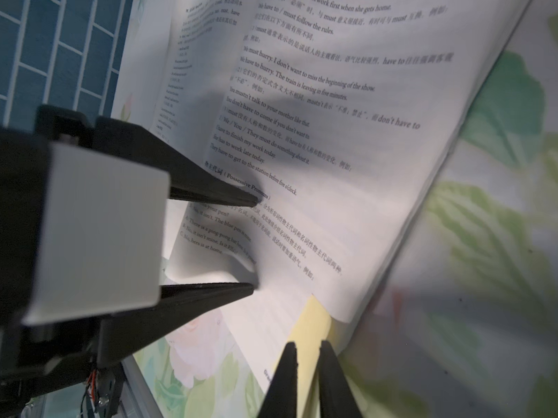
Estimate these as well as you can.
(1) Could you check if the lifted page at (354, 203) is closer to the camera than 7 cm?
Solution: No.
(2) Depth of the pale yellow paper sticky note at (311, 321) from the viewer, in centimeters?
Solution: About 13 cm.
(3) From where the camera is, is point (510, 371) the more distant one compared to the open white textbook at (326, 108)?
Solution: No.
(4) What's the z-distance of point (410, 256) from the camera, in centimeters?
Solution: About 10 cm.
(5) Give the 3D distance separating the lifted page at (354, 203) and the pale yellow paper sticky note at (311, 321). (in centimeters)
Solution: About 7 cm.
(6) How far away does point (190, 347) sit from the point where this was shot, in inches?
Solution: About 9 in.
